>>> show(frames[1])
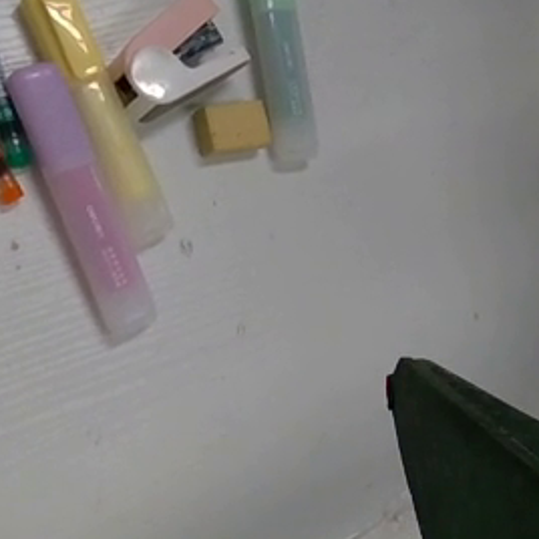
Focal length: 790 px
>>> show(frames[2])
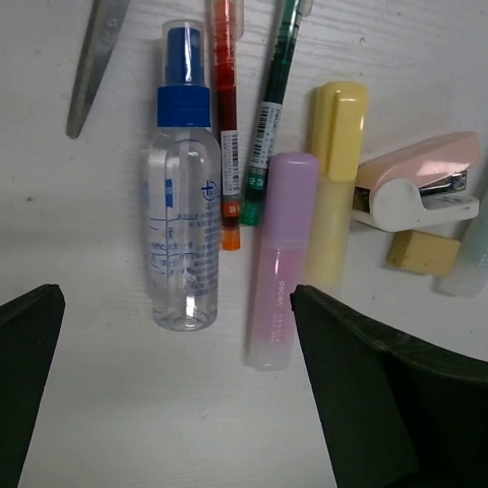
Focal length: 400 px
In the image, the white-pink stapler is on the right.
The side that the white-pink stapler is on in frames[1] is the left.
